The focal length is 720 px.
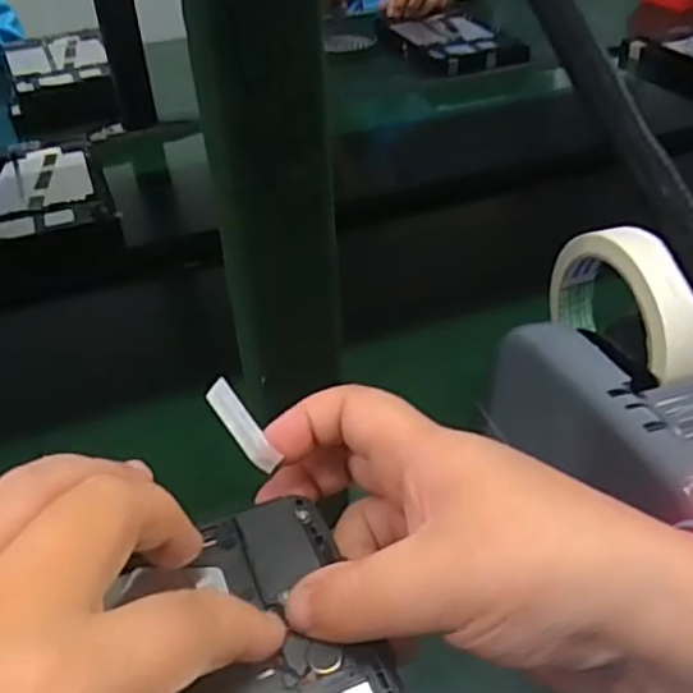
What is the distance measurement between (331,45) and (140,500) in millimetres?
1079

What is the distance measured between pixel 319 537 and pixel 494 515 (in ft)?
0.230

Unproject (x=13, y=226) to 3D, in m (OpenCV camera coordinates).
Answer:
(-0.321, -0.115, 0.696)

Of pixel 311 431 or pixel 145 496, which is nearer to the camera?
pixel 145 496

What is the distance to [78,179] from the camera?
2.561ft

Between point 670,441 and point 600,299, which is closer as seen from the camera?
point 670,441

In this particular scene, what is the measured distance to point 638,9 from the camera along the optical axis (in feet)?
4.407

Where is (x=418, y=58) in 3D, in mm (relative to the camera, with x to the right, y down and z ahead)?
(108, -433, 1086)

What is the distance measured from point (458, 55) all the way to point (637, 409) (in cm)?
87.2

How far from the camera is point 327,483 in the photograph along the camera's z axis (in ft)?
0.823

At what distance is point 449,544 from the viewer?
18.2 centimetres

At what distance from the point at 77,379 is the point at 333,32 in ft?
2.242

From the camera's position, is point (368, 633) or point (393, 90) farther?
point (393, 90)

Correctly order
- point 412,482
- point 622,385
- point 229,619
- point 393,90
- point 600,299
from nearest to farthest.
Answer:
1. point 229,619
2. point 412,482
3. point 622,385
4. point 600,299
5. point 393,90

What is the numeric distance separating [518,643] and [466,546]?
0.084 feet

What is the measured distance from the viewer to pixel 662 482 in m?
0.277

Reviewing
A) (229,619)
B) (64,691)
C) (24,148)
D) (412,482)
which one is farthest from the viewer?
(24,148)

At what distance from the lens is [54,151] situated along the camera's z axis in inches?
33.24

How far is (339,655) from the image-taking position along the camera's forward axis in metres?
0.195

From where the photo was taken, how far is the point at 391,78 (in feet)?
3.644

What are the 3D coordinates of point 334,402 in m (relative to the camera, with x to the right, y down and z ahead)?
(-0.004, 0.018, 0.235)

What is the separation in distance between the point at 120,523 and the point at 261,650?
0.051 metres

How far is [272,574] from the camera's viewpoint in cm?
21.5
